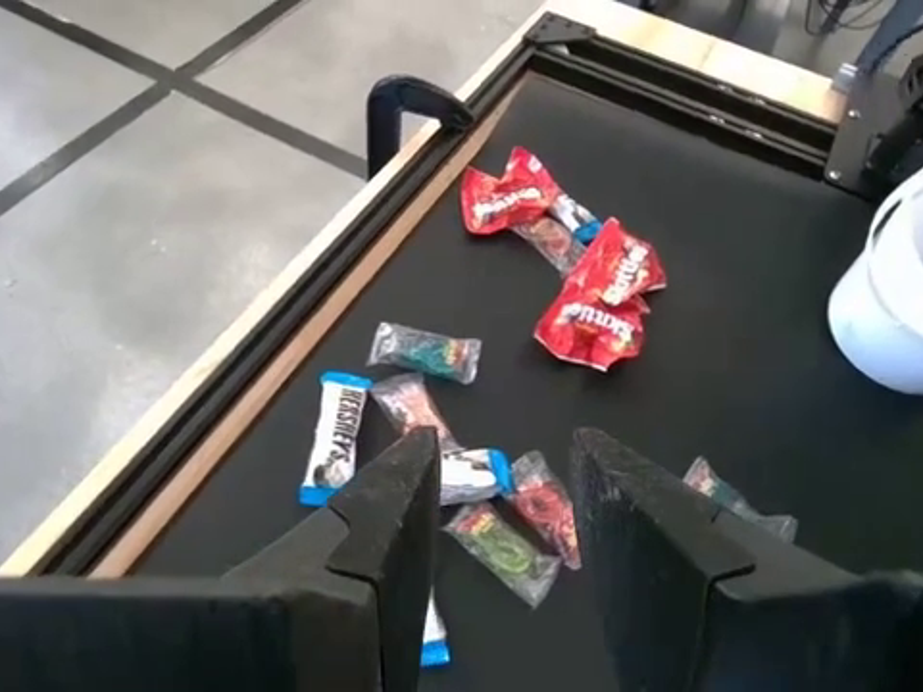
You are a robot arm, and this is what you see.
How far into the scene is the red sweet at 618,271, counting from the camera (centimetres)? 48.2
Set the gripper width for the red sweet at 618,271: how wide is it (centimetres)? 5.7
